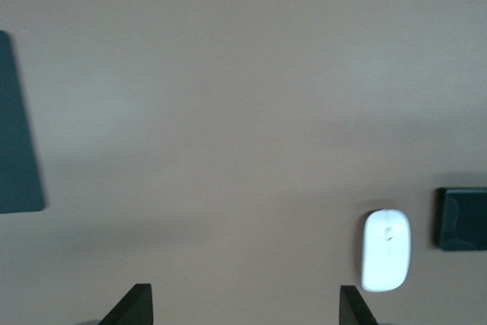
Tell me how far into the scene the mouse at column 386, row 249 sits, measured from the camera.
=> approximately 0.40 m
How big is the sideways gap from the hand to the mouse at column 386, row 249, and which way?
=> right 0.16 m
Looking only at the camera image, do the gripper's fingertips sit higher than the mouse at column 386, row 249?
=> no
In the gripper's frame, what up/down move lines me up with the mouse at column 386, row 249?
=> down 0.04 m
